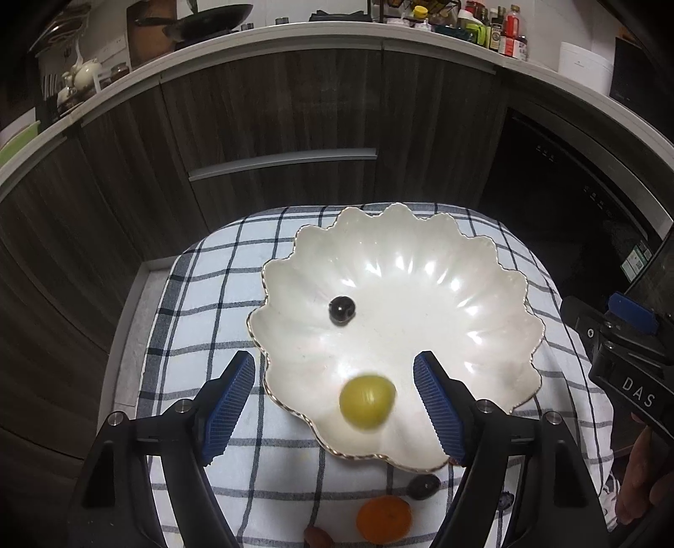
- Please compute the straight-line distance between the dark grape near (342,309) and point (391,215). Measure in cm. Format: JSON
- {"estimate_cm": 13.3}
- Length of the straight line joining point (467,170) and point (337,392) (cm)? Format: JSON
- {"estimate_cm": 84.6}
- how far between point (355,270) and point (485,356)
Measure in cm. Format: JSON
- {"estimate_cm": 17.9}
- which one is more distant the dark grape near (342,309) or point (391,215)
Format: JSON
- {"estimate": "point (391,215)"}
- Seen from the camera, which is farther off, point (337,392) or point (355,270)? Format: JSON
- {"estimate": "point (355,270)"}
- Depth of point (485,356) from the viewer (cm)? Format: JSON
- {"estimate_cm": 23.3}
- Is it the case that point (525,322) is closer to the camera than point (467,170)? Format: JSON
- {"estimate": true}
